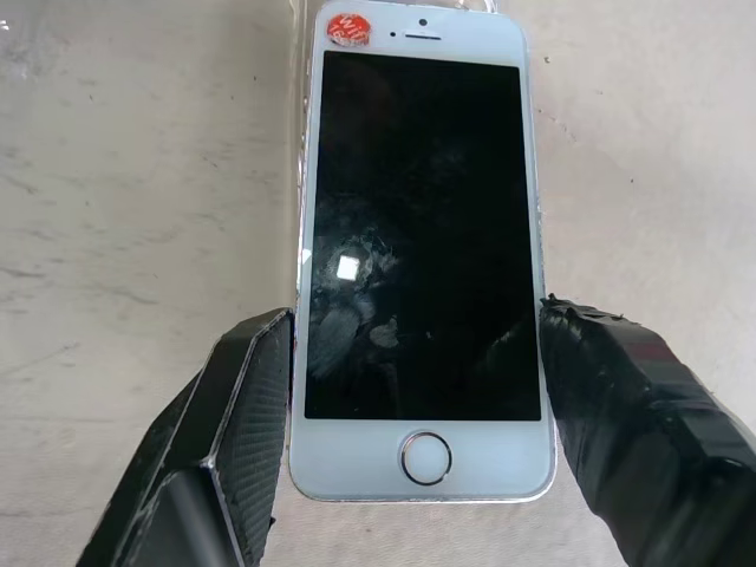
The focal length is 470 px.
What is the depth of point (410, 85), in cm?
11.3
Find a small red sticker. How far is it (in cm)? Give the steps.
Position in the image: (347, 30)
Endpoints: (326, 29), (371, 29)
Size in pixels = 371 - 326 = 45 px
Real size ≈ 1.1 cm
Depth = focal length · real size / size in pixels = 470 · 1.1 / 45 = 11.5 cm
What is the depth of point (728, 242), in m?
0.149
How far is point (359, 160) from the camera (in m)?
0.108
